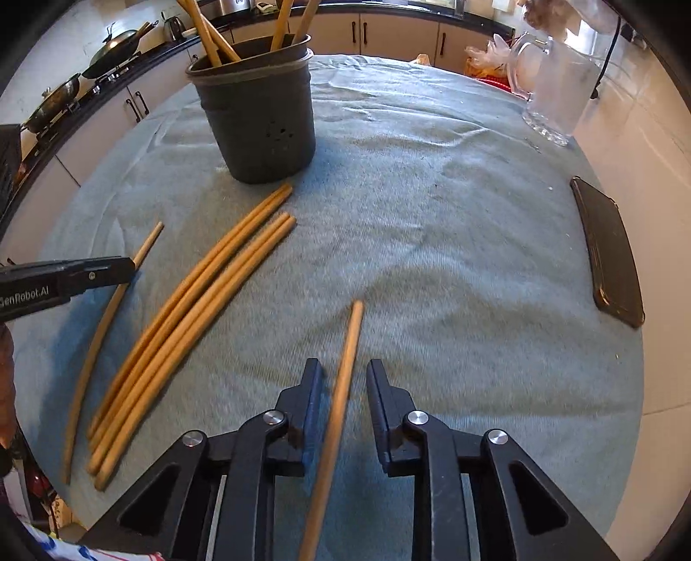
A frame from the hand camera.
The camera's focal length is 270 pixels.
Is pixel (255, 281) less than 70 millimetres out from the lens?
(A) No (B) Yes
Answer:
A
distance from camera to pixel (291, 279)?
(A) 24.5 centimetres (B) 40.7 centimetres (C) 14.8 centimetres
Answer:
C
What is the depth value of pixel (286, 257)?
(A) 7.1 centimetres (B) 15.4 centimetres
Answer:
B
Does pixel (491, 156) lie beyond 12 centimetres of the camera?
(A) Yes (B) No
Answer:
A
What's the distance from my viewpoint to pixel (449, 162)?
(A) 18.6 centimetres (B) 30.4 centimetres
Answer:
A
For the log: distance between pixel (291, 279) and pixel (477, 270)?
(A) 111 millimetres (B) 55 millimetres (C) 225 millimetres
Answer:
A
